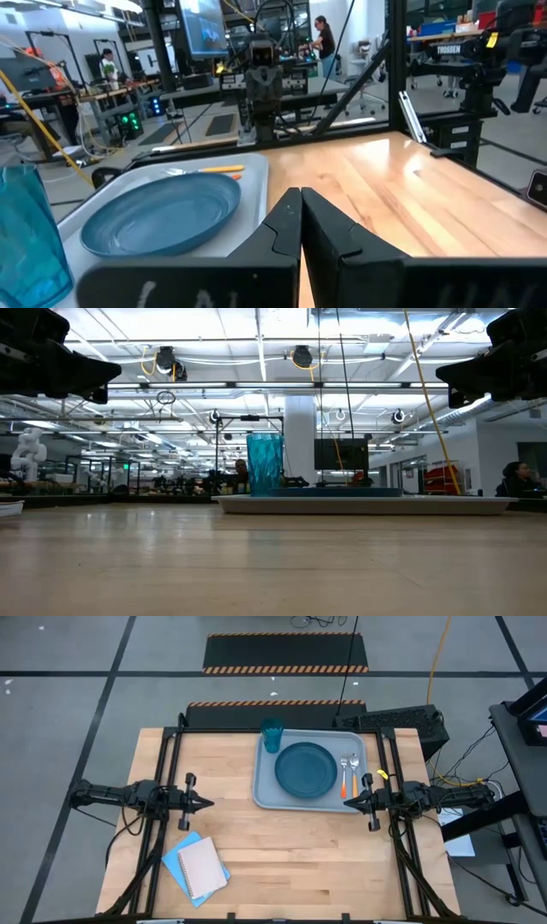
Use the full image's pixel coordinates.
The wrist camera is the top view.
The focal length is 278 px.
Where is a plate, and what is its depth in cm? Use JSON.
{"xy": [163, 214], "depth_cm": 49.1}
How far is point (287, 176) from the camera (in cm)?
57.9
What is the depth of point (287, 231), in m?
0.070
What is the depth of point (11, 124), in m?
3.729
